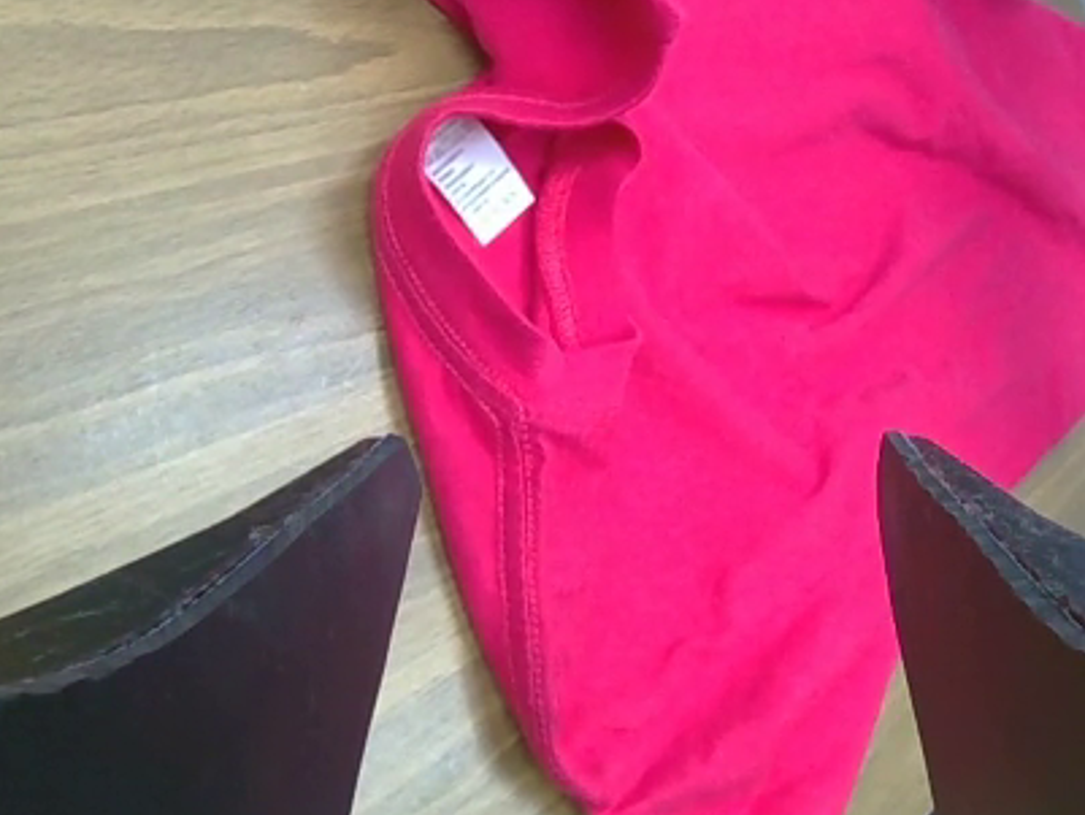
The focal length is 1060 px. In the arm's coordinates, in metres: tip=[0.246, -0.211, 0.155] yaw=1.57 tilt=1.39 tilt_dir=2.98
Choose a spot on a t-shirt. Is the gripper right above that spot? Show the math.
T-shirt: pixel (761, 245)
Going straight down, the gripper lands at: (259, 612)
Error right in the picture ≈ 0.152 m
Error up in the picture ≈ 0.147 m
Picture right, in the arm's axes = (cos(yaw), sin(yaw)) = (cos(1.57), sin(1.57)) = (0.001, 1.000)
Picture up, in the arm's axes = (-sin(yaw), cos(yaw)) = (-1.000, 0.001)
Move = error right · picture right + error up · picture up = 0.152 · (0.001, 1.000) + 0.147 · (-1.000, 0.001) = (-0.147, 0.152) m
Target = tip + move = (0.246, -0.211) + (-0.147, 0.152) = (0.099, -0.059) m
Distance to move = √((-0.147)² + 0.152²) = 0.211 m
Lined up (within 0.02 m)? 0.211 ≥ 0.02, so no
